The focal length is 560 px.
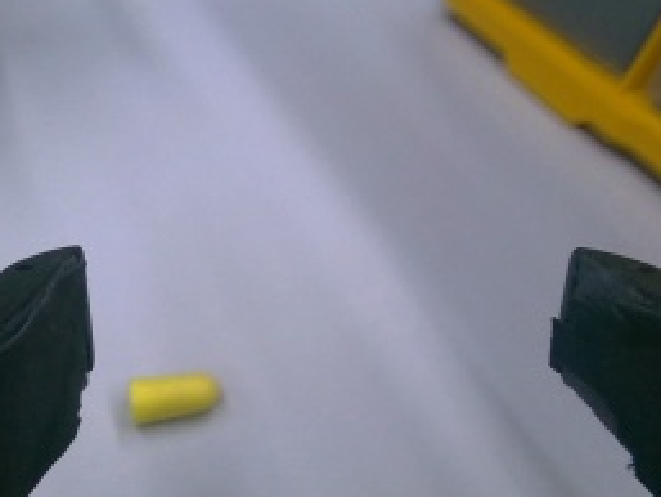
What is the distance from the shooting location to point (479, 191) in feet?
0.80

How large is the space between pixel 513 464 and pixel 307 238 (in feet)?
0.33

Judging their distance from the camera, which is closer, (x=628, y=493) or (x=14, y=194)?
(x=628, y=493)

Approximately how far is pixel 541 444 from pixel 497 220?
0.09 metres

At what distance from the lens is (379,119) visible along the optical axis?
0.27 metres

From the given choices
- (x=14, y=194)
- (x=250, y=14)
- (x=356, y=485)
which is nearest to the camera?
(x=356, y=485)

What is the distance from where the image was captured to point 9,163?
208 mm

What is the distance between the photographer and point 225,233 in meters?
0.20

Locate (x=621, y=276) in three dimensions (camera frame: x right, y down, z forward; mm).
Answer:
(43, 4, 88)

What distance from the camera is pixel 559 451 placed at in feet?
0.56

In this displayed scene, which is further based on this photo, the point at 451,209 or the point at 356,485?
the point at 451,209

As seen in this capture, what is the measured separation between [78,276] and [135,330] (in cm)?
9.2

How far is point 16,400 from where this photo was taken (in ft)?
0.21

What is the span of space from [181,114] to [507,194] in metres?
0.15

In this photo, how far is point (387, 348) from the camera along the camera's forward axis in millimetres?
183

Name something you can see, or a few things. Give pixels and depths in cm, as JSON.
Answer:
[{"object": "earplug", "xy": [173, 397], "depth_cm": 14.8}]

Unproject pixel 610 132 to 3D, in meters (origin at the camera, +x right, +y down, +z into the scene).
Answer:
(0.129, -0.054, 0.272)

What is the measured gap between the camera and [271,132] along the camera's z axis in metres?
0.25
